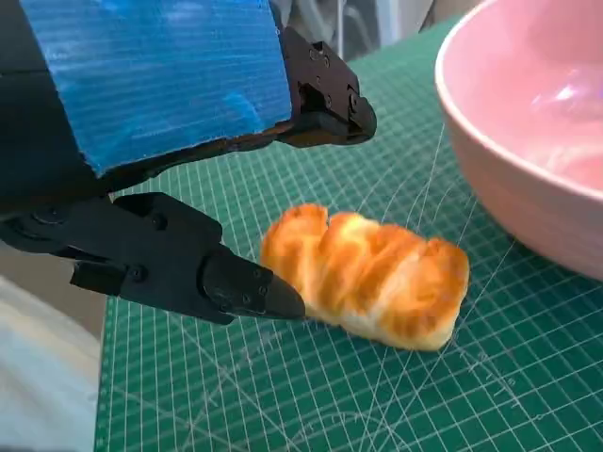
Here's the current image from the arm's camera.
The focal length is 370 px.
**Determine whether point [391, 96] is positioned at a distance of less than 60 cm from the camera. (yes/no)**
Yes

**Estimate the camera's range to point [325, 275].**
About 18.8 cm.

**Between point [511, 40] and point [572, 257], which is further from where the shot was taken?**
Point [511, 40].

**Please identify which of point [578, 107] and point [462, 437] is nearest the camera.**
Pretty sure it's point [462, 437].

